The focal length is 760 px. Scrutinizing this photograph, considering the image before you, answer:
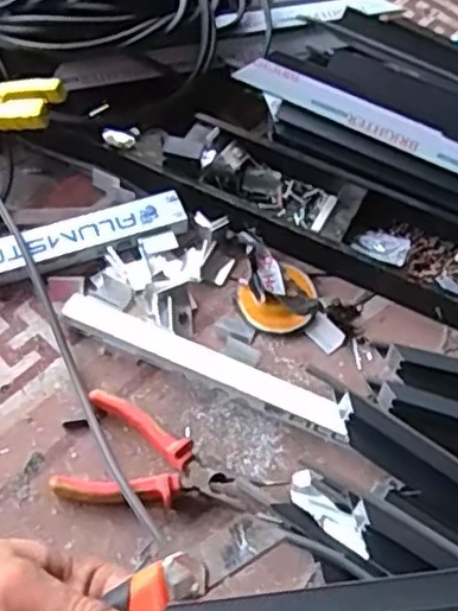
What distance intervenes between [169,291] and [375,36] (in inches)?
16.55

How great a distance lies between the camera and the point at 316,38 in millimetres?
908

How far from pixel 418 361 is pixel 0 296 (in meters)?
0.407

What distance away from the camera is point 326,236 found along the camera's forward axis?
30.27 inches

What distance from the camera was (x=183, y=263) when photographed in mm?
766

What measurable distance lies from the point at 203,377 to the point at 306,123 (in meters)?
0.317

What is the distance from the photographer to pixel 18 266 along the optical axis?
74.0 cm

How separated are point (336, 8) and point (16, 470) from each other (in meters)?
0.639

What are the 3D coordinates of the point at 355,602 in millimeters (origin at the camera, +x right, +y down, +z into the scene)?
(46, 109, 280)

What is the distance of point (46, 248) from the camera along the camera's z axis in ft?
2.453

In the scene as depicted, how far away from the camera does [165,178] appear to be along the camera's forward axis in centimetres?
79.7

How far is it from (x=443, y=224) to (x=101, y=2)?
420 mm

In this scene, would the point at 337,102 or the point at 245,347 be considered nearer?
the point at 245,347

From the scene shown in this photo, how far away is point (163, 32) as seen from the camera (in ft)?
2.663

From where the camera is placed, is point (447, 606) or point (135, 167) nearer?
point (447, 606)

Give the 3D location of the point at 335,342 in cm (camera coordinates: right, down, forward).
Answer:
(10.4, 3.6, 74.9)

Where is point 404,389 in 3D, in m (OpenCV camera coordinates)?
(0.158, 0.077, 0.695)

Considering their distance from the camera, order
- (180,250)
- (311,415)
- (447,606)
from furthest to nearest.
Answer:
(180,250)
(311,415)
(447,606)

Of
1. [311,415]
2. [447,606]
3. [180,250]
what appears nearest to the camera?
[447,606]

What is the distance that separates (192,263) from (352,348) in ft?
0.587

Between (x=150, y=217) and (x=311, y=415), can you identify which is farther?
(x=150, y=217)

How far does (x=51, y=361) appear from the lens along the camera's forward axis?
2.324 ft

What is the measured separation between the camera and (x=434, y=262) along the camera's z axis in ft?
2.591
